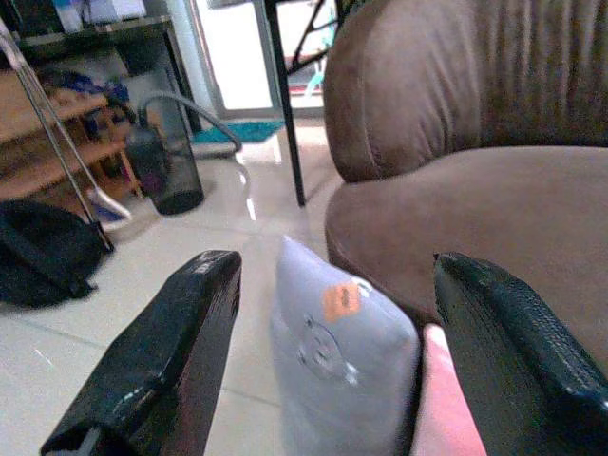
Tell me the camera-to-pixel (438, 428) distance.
0.402 m.
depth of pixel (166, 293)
0.076 m.
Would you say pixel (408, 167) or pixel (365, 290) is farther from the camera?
Pixel (408, 167).
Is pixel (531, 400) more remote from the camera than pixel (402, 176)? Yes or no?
No.
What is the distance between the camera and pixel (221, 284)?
0.082 m.
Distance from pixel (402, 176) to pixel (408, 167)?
0.034 m.
